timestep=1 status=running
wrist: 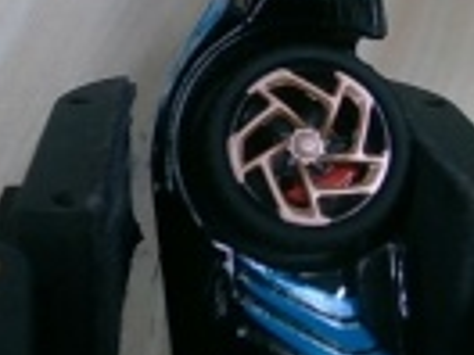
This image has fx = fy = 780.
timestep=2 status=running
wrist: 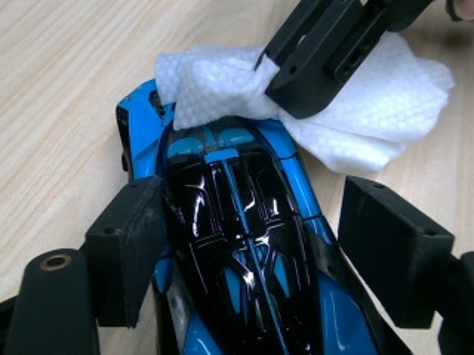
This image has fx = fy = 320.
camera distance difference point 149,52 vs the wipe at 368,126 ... 5.3 centimeters
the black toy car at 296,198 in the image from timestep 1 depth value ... 8.2 centimeters
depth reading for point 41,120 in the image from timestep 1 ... 14.8 centimeters
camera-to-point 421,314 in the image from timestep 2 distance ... 7.1 centimeters
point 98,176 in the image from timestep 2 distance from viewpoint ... 13.9 centimeters
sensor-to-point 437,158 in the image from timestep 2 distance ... 15.7 centimeters
